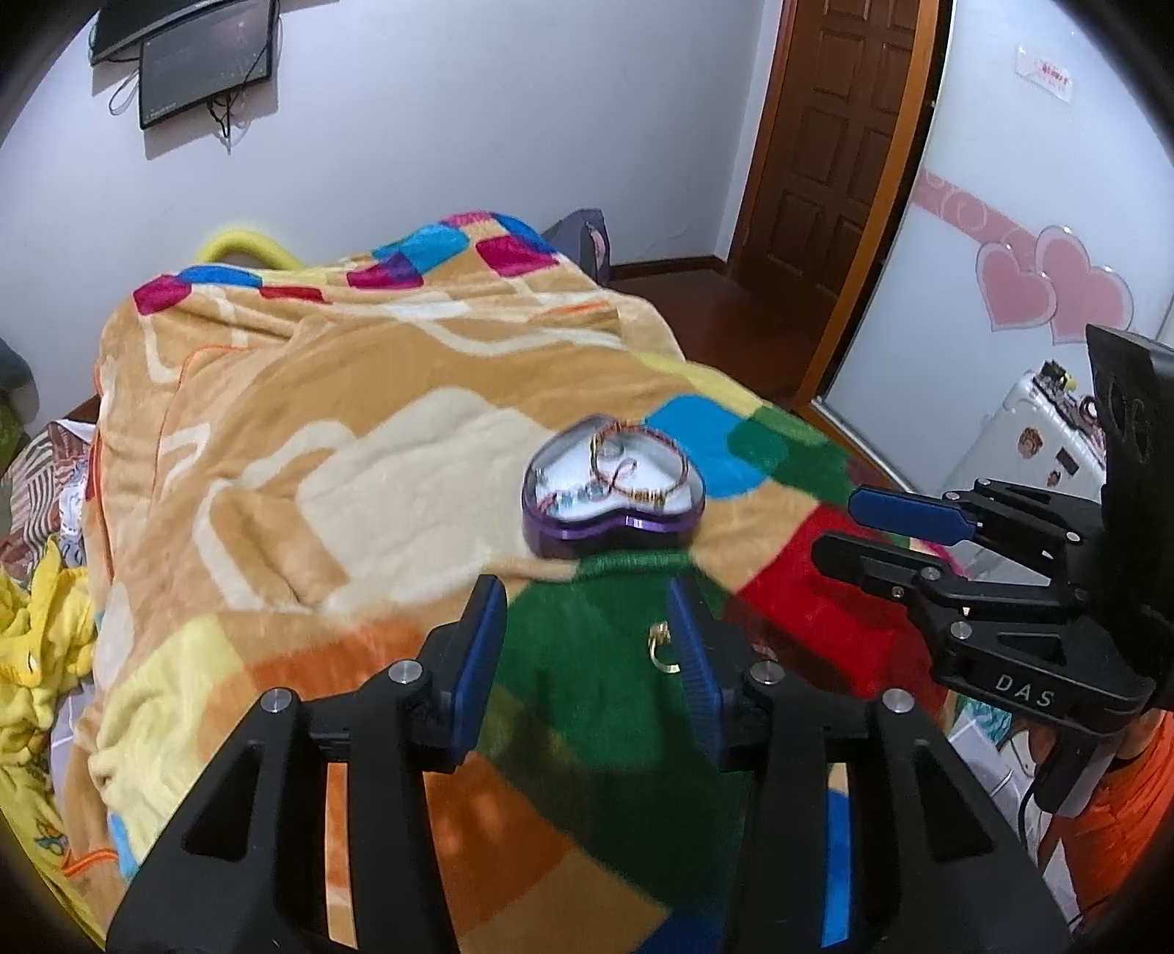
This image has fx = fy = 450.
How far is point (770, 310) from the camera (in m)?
1.880
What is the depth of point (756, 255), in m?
1.851
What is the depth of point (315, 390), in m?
0.296
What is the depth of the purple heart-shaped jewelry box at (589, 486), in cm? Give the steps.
True size ≈ 10.1 cm
Opposite edges: (521, 493), (700, 475)
Size in pixels = sqrt((700 - 521)^2 + (493 - 475)^2) = 180 px
Depth = focal length * true size / size in pixels = 450 * 10.1 / 180 = 25.2 cm
